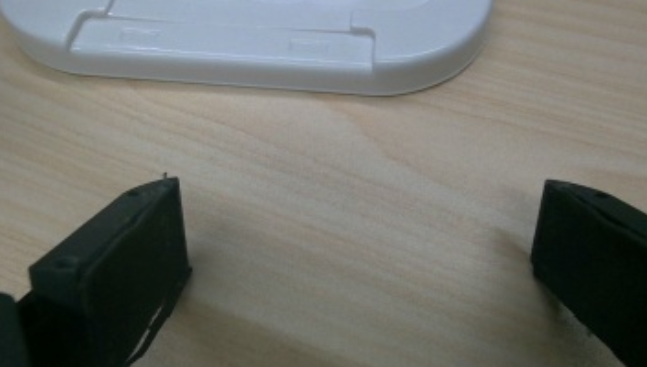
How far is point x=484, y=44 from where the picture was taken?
133 mm

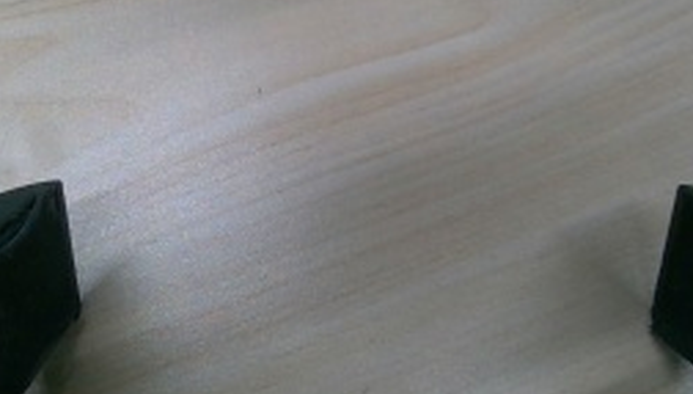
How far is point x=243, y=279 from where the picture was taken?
99 mm

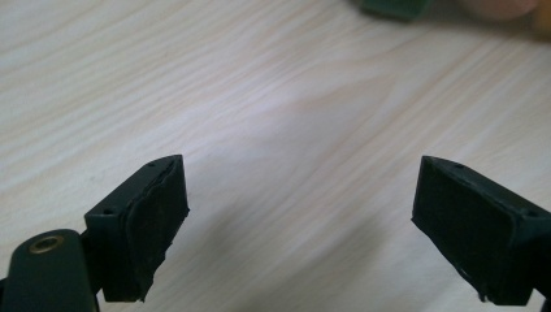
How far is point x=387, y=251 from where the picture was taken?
112 mm

